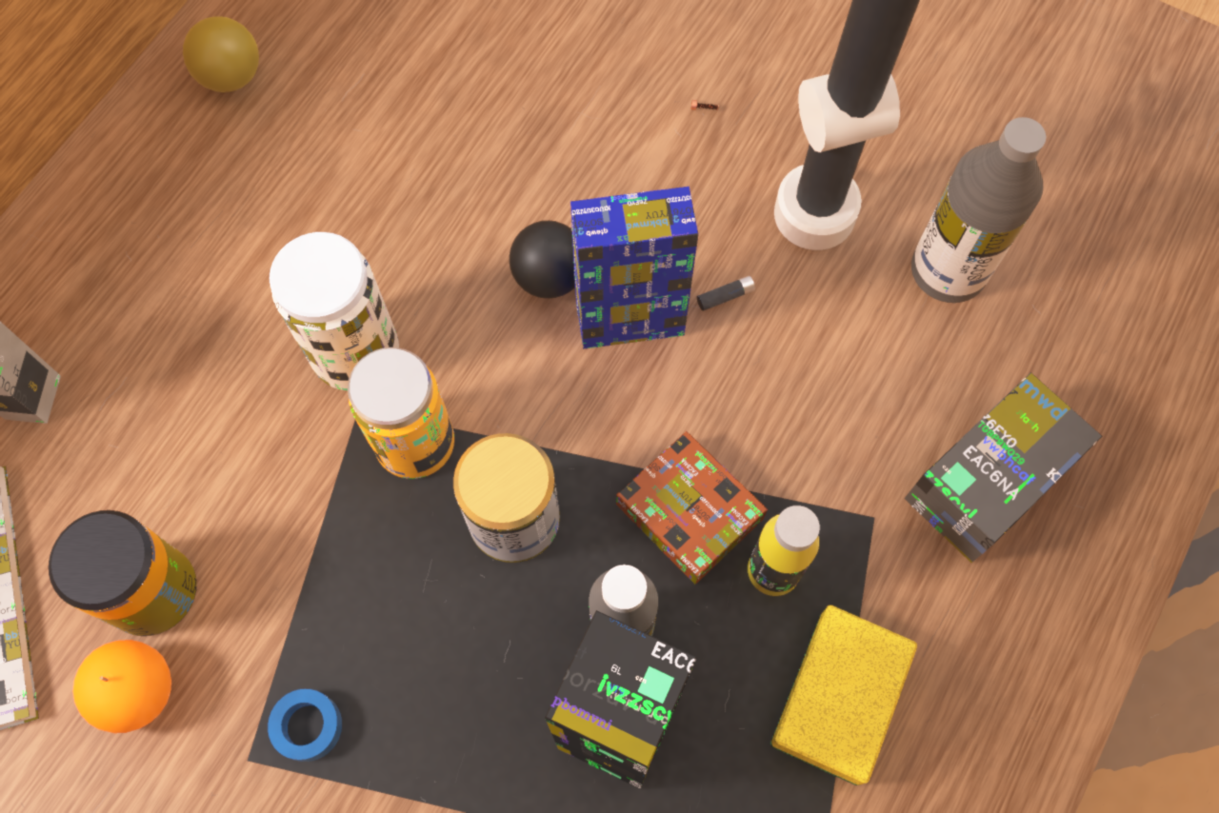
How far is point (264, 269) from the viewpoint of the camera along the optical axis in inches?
42.45

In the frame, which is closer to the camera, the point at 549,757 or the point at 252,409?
the point at 549,757

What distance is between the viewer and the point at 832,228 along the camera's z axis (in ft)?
3.458

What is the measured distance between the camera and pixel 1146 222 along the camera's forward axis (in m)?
1.095

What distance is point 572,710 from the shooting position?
73.9 centimetres

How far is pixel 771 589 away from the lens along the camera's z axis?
955 mm

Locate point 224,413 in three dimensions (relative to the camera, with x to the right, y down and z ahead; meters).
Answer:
(-0.325, 0.006, 1.030)

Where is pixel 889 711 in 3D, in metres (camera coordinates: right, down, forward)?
(0.208, 0.227, 0.908)

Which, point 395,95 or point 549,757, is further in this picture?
point 395,95

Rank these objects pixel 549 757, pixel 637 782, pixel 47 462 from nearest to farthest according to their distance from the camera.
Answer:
1. pixel 637 782
2. pixel 549 757
3. pixel 47 462

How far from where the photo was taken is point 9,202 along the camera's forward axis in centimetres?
109.9

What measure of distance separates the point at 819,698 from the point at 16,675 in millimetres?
612

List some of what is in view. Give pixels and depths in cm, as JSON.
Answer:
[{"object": "jar", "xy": [330, 304], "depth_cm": 90.2}, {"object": "box", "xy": [690, 506], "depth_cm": 96.8}]

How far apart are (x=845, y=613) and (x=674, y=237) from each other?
315mm

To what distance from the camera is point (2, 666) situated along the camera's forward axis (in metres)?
0.938

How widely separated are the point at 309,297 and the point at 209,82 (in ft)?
1.064

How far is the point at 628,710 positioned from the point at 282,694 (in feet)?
1.110

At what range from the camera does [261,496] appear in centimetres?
100.4
